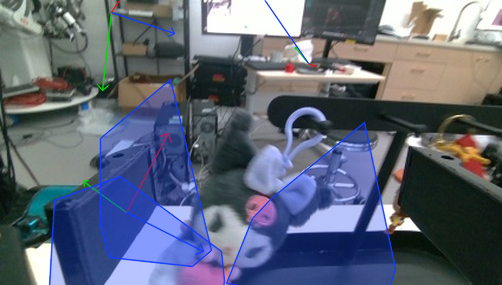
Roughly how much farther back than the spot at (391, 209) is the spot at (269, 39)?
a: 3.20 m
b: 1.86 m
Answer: b: 1.86 m
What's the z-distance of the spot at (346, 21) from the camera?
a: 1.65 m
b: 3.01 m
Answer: a: 1.65 m
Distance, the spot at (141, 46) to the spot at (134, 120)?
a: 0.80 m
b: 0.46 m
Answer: a: 0.80 m
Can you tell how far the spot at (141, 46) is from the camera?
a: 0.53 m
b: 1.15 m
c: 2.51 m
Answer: c: 2.51 m
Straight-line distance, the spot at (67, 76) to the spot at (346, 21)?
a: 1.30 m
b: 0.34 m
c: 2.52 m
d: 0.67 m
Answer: c: 2.52 m
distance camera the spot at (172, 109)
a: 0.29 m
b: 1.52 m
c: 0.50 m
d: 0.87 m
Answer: b: 1.52 m
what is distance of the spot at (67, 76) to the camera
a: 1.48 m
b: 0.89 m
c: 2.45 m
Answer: c: 2.45 m
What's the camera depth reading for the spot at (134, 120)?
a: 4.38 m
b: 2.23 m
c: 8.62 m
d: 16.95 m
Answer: b: 2.23 m
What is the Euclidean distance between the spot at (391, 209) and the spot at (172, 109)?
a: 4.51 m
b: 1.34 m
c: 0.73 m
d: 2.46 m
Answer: b: 1.34 m
